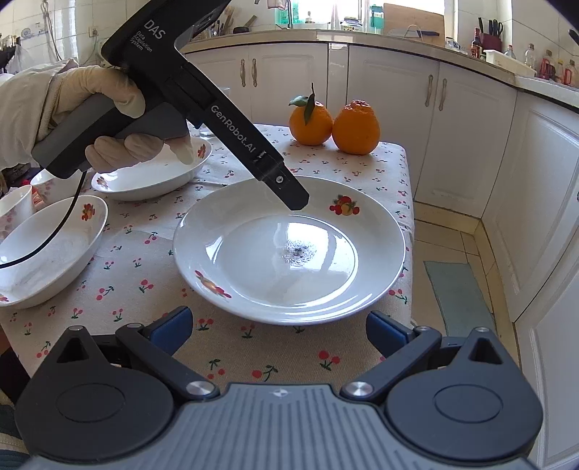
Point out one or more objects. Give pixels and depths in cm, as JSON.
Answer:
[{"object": "mat", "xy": [460, 296], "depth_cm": 83.6}]

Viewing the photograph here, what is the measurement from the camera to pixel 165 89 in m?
0.12

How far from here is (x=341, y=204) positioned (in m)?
0.23

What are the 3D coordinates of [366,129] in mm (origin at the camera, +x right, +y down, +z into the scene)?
(133, -185, 376)

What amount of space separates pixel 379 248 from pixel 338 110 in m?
1.05

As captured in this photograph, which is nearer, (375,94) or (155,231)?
(155,231)

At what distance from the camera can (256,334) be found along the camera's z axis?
0.17m

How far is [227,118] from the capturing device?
0.434 feet

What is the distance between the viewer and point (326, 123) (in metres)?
0.41

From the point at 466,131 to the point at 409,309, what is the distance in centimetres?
109.5

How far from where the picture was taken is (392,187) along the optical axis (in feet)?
1.08

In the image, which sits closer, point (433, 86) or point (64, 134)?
point (64, 134)

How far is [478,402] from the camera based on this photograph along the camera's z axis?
0.04 meters

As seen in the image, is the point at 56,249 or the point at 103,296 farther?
the point at 56,249

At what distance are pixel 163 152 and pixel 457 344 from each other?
444 millimetres

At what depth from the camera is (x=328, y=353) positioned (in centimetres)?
15.7

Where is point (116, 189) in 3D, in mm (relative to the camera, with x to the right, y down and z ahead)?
(-235, -85, 327)

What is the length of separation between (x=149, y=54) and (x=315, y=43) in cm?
109.1
